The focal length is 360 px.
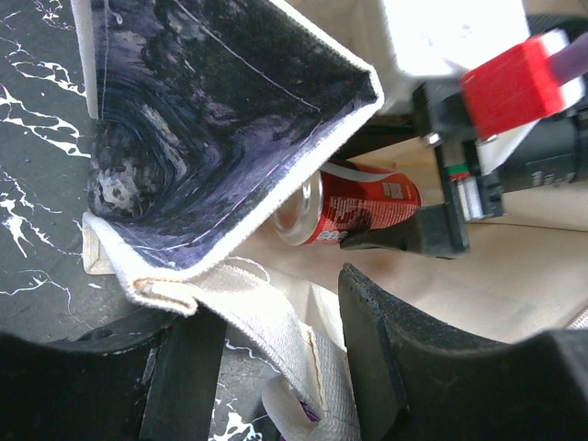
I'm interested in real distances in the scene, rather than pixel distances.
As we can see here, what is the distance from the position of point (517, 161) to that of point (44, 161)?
34.5 centimetres

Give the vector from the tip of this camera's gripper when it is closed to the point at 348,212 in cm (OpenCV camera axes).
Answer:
(4.3, -2.6, 9.5)

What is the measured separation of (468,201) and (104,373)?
140mm

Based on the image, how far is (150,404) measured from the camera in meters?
0.064

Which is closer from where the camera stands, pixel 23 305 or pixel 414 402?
pixel 414 402

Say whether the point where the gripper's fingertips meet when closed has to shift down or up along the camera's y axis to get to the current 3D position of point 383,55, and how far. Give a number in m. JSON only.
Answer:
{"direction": "up", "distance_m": 0.068}

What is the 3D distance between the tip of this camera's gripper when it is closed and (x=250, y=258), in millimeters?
189

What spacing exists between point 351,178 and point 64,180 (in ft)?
0.803

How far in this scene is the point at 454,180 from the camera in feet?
0.475

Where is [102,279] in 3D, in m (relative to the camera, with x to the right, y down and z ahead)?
(-0.158, 0.048, 0.305)

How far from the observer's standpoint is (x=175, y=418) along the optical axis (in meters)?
0.077

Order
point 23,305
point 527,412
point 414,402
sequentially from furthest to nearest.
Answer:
point 23,305
point 414,402
point 527,412

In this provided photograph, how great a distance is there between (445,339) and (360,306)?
3.3 centimetres

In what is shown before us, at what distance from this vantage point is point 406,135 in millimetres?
247

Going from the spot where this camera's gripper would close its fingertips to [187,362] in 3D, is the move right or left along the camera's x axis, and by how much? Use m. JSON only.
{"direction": "left", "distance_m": 0.022}

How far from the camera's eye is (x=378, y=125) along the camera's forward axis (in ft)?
0.759

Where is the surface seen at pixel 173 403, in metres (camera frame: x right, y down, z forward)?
(-0.024, 0.039, 0.076)

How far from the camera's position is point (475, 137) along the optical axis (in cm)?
13.6

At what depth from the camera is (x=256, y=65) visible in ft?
0.338

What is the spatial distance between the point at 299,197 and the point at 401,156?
0.195 metres

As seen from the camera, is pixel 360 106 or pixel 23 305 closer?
pixel 360 106

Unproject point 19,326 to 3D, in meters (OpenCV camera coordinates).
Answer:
(-0.208, 0.080, 0.276)

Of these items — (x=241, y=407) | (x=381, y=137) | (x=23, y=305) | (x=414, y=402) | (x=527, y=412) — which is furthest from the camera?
(x=241, y=407)

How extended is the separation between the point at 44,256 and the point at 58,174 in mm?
72

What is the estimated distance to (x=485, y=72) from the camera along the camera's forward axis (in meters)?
0.096

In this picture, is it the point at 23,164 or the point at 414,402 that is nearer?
the point at 414,402

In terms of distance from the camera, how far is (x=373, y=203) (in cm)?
25.3
